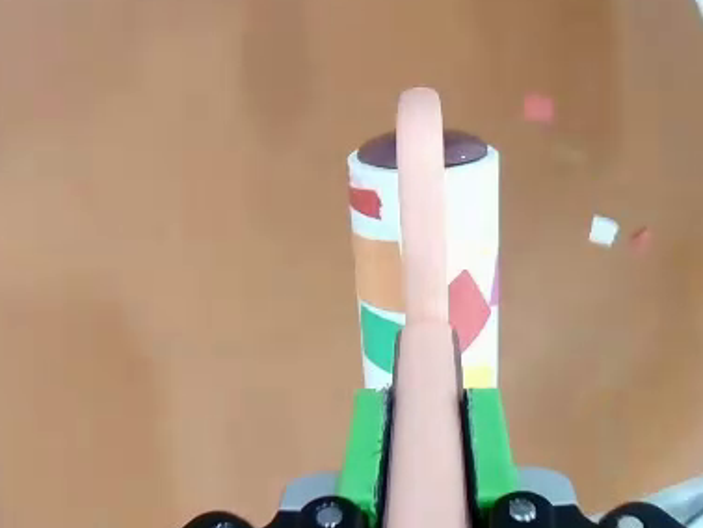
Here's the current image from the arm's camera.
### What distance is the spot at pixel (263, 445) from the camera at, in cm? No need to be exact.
~49 centimetres.

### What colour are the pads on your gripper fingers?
Bright green

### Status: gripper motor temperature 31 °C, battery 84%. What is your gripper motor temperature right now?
31 °C

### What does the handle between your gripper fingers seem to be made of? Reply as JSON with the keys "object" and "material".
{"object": "handle", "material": "plastic"}

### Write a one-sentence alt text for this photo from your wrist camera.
A robot gripper holds a lint roller with colourful scraps stuck to it above a brown surface.

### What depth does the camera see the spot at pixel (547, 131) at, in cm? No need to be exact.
~53 centimetres.

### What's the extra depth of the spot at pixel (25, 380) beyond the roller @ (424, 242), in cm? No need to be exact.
~27 centimetres.

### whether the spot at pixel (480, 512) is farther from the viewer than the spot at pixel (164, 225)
No.

